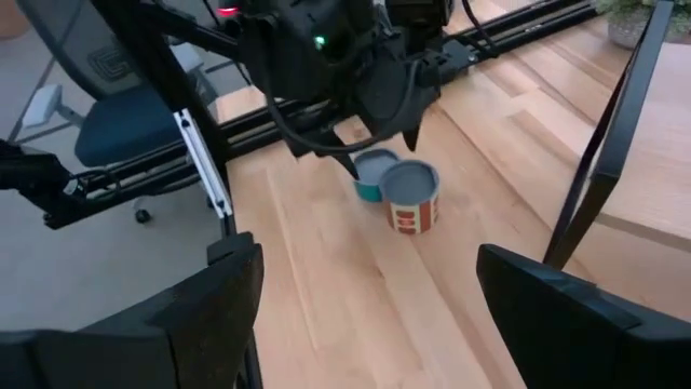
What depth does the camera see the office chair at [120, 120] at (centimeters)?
Approx. 144.0 centimeters
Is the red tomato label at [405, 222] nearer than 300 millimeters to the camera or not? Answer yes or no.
No
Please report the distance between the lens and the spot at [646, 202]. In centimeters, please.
Approx. 21.5 centimeters
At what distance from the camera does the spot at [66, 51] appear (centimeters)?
Approx. 145.3 centimeters
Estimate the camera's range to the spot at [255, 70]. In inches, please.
Approx. 9.8 inches
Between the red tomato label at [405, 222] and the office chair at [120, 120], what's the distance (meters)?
Approx. 1.487 meters
